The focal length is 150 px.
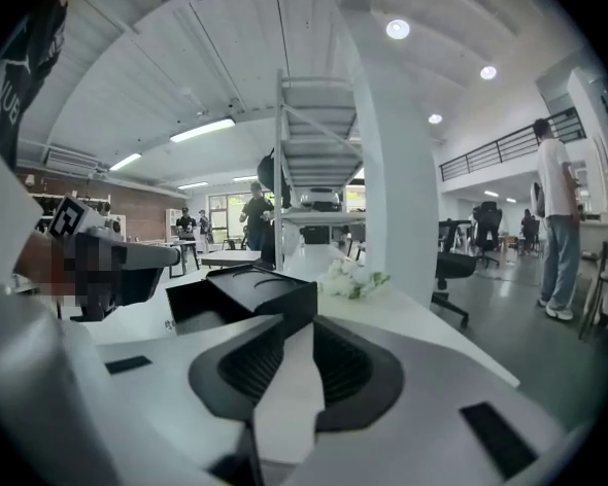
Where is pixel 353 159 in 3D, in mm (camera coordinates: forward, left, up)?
(987, -361, 594)

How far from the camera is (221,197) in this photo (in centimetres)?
428.2

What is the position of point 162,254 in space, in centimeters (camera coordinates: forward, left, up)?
(14.8, 17.3, -1.7)

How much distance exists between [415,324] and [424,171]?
552mm

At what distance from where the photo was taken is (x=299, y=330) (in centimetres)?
25.7

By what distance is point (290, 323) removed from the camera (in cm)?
23.7

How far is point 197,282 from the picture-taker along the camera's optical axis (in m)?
0.322

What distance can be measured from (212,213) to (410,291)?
5132 millimetres

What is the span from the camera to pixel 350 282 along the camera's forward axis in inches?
15.01

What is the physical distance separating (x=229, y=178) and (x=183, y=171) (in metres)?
1.386

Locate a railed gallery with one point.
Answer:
(481, 159)

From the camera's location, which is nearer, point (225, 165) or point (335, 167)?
point (335, 167)

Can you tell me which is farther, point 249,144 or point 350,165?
point 249,144

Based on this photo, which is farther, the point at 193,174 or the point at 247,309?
the point at 193,174

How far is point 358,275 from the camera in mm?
373

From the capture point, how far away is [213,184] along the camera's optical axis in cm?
411.1

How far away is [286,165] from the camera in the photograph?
107.1 centimetres

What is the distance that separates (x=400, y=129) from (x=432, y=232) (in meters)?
0.426
